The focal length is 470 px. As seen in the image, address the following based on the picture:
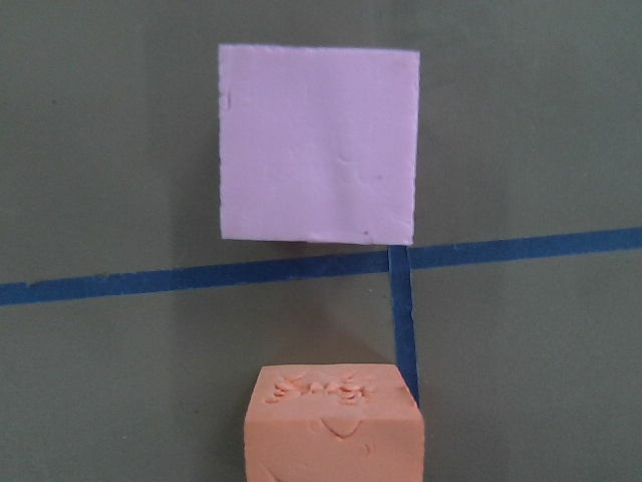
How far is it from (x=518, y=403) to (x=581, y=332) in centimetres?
4.4

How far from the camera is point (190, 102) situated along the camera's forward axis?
201 millimetres

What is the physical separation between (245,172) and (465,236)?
0.112 meters

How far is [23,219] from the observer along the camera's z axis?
20.3 centimetres

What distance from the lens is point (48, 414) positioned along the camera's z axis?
212 mm

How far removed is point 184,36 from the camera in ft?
0.649

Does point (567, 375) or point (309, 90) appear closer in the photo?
point (309, 90)

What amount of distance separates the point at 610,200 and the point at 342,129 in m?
0.142

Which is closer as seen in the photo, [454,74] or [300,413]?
[300,413]

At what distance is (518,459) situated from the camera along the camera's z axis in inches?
8.69

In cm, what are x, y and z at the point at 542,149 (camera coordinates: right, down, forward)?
(9.9, -4.2, 20.9)

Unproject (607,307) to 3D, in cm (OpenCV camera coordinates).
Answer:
(13.3, 3.0, 21.7)

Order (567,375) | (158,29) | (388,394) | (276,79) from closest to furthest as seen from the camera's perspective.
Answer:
(276,79) < (388,394) < (158,29) < (567,375)

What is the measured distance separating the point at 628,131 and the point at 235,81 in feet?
0.583

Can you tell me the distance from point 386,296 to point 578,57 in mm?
136

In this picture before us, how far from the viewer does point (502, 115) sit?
207mm

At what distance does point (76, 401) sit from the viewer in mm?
212

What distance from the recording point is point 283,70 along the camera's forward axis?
0.144 metres

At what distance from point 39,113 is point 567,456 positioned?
286 mm

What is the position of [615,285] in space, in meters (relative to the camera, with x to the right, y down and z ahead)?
(0.137, 0.020, 0.216)

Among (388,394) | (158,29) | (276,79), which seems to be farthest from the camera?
(158,29)

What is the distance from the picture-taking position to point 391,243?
0.151 m
